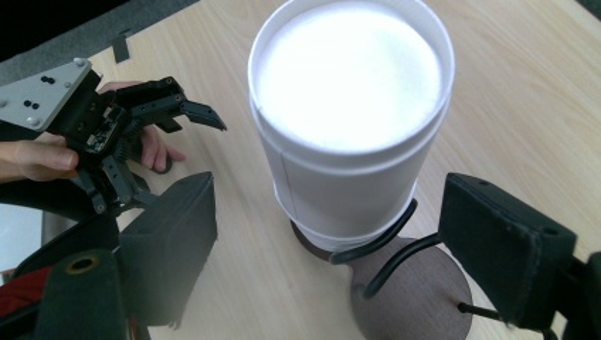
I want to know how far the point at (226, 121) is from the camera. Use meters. 0.374m.
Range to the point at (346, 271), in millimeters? 306mm.
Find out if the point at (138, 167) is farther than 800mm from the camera No.
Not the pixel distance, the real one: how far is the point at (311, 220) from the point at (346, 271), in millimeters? 153mm.
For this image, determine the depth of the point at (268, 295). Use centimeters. 30.8cm.
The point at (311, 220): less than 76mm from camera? No.
